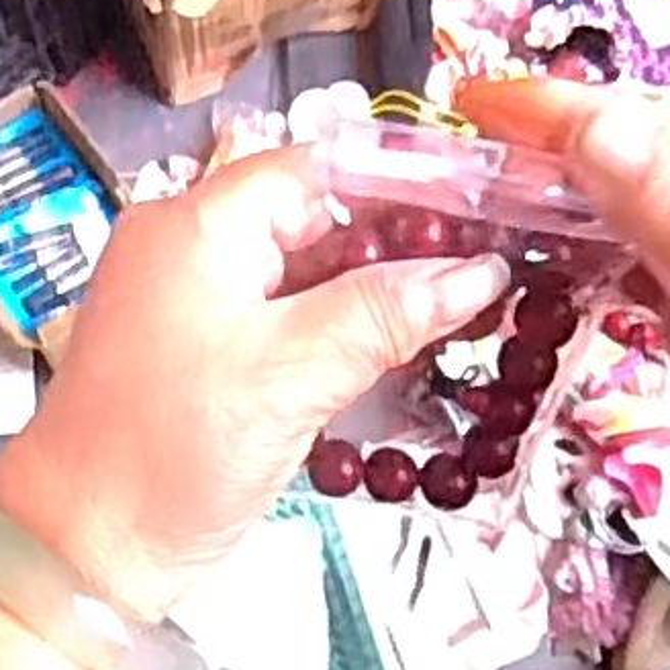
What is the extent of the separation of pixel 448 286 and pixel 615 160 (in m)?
0.048

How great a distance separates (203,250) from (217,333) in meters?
0.019

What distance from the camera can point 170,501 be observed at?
0.254m

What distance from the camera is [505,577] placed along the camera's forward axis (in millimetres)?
744

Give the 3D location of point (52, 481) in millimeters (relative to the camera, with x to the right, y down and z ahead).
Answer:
(-58, 29, 260)

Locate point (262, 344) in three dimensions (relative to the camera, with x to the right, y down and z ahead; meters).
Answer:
(-0.015, 0.002, 0.258)

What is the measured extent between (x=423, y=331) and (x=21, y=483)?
9.0 centimetres

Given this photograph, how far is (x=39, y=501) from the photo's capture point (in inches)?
10.18

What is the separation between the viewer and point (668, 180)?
24.9 cm

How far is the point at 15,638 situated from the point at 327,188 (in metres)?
0.113

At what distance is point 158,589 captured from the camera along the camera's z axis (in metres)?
0.262

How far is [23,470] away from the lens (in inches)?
10.38

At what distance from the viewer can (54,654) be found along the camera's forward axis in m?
0.255

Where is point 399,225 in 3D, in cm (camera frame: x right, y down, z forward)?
(1.4, -2.5, 28.4)

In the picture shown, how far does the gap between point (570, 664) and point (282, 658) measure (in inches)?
6.65

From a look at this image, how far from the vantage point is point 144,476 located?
252 mm

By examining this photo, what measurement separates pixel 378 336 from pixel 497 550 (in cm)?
50.2

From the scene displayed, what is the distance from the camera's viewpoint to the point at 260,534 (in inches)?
27.79
